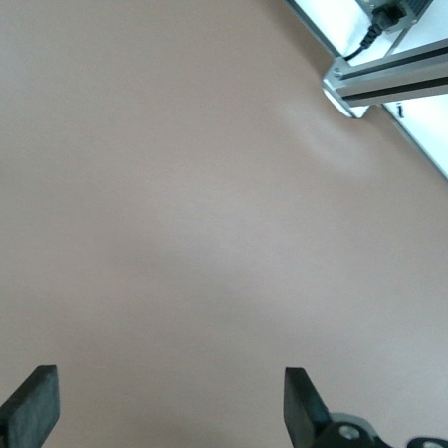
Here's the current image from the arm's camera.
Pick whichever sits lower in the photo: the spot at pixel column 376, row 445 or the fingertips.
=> the spot at pixel column 376, row 445
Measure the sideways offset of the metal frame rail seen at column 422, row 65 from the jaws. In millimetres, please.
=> 234 to the right
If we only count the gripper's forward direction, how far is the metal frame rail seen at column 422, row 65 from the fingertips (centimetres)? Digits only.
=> 23.4
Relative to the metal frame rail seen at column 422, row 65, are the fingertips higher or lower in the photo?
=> lower
